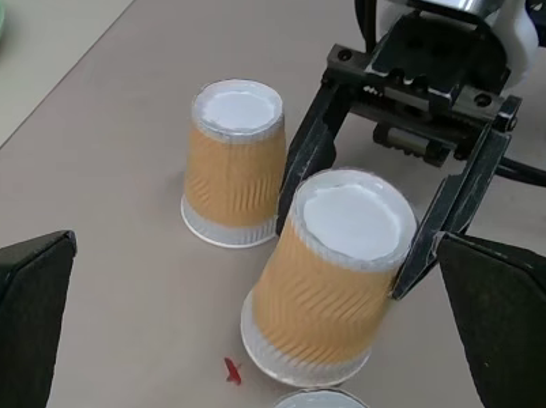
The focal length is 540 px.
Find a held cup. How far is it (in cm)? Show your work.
Position in the image: (324, 278)
Opposite edges: (271, 254), (388, 303)
Apparent span = sqrt((388 - 271)^2 + (303 - 254)^2) = 127 px
Actual span: about 5.3 cm
Distance = focal length * actual span / apparent span = 540 * 5.3 / 127 = 22.5 cm
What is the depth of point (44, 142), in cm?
40.7
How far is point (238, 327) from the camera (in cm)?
29.8
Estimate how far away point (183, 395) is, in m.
0.273
